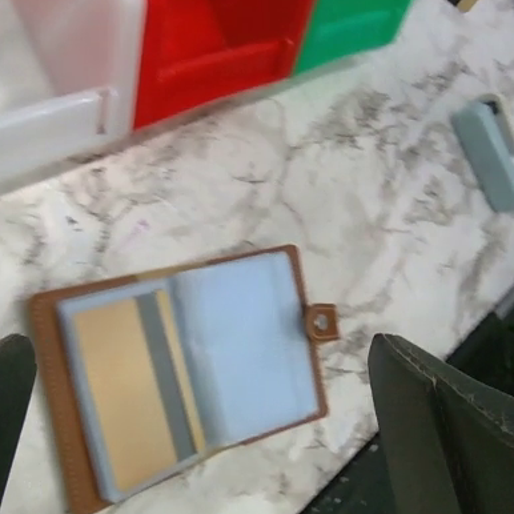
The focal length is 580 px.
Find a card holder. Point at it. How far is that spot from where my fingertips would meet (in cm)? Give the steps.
Where the fingertips would meet: at (203, 347), depth ≈ 14.9 cm
Card holder: at (169, 344), depth ≈ 29.3 cm
Forward = object depth − fingertip depth = 29.3 − 14.9 = 14.4 cm
Right of the fingertips ≈ -2.4 cm
Down from the fingertips ≈ 1.6 cm
Distance = √(forward² + right² + down²) = √(14.4² + (-2.4)² + 1.6²) = 14.7 cm
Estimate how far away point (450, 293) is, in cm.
47.6
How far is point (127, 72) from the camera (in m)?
0.242
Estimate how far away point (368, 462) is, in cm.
38.9
